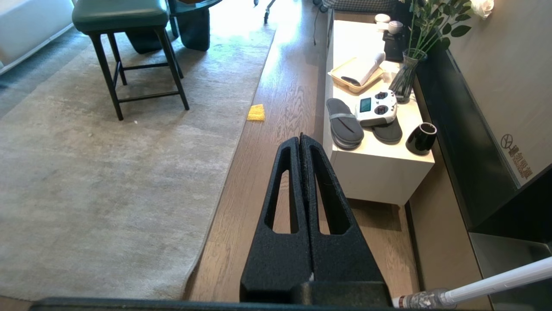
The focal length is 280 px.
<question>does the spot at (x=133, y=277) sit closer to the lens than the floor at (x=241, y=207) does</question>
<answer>yes</answer>
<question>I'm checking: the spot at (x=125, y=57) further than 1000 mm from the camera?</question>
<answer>yes</answer>
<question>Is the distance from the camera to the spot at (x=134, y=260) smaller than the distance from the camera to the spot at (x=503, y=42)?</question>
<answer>no</answer>
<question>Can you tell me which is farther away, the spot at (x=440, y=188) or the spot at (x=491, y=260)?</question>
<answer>the spot at (x=440, y=188)</answer>
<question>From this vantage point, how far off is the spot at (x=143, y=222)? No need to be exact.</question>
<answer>1241 mm</answer>
